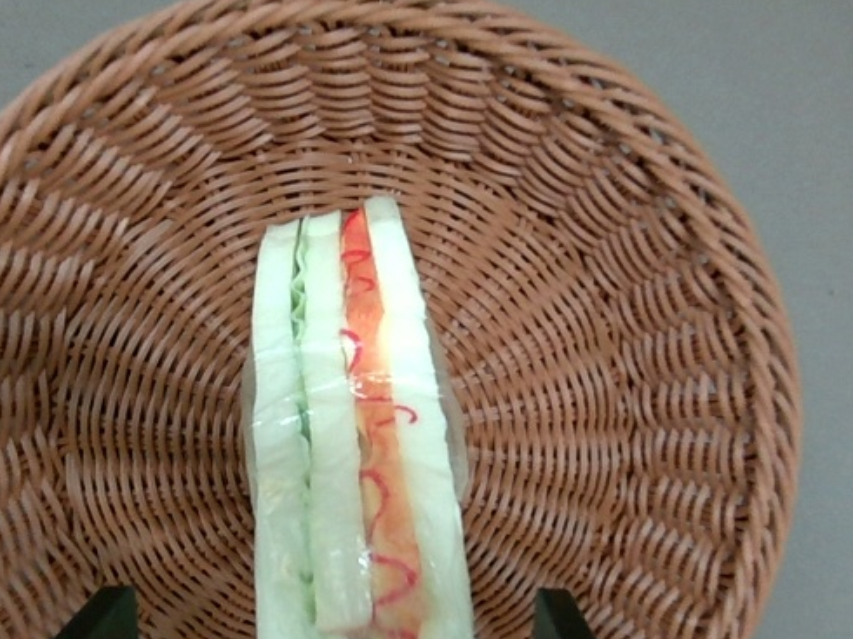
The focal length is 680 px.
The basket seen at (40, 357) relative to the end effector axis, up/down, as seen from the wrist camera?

On the wrist cam picture, the basket is away from where the fingers aim, vertically, by 0.048 m up.

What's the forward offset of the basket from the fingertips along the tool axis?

For the fingertips to be even with the basket, the arm must advance 0.088 m.

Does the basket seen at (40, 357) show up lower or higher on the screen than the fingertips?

The basket seen at (40, 357) is higher in the photo.

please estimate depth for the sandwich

The sandwich lies at roughly 0.150 m from the camera.

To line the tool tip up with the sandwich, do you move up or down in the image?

Aiming the end effector at the sandwich requires, in the camera image, a move up.

